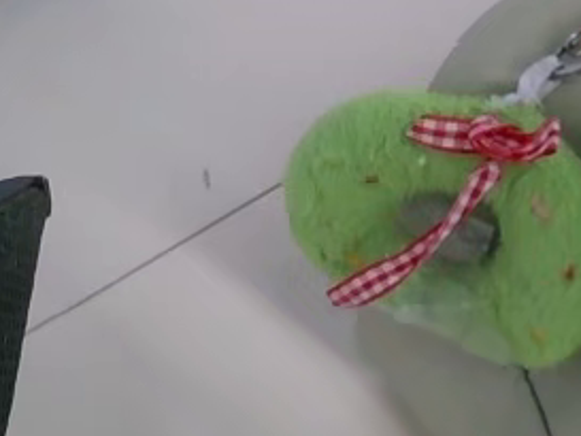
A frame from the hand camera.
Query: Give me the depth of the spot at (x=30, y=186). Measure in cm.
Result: The distance from the camera to the spot at (x=30, y=186) is 9.6 centimetres.
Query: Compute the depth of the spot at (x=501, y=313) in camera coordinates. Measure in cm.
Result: The camera depth at the spot at (x=501, y=313) is 17.9 centimetres.
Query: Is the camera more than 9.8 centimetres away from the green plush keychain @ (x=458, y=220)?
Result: Yes
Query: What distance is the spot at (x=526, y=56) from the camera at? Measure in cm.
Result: The spot at (x=526, y=56) lies at roughly 18.0 centimetres from the camera.
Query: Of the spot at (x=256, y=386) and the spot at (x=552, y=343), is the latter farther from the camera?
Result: No
